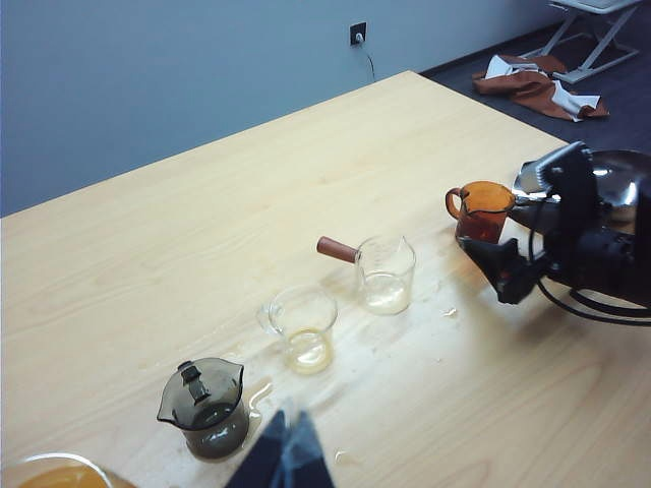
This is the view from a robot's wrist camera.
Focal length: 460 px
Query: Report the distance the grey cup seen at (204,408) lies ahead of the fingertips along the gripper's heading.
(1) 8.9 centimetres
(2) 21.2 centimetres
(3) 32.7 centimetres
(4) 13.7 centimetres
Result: 2
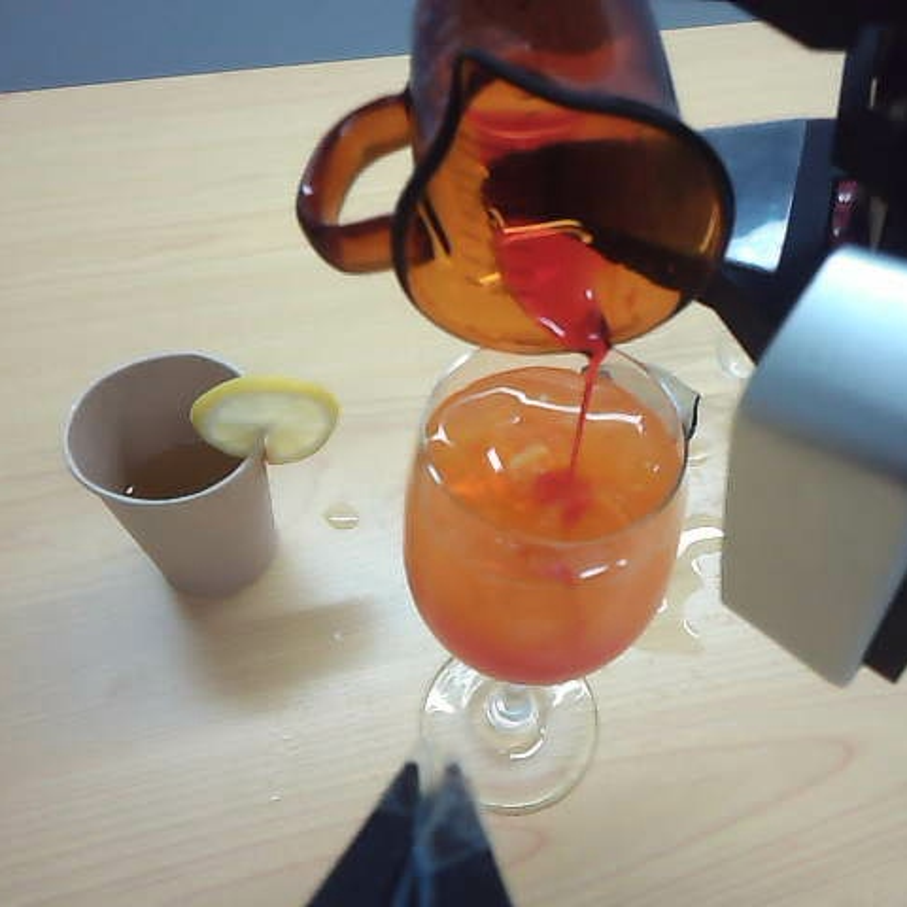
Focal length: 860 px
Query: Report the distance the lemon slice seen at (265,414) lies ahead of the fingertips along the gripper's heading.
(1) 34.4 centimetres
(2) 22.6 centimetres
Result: 2
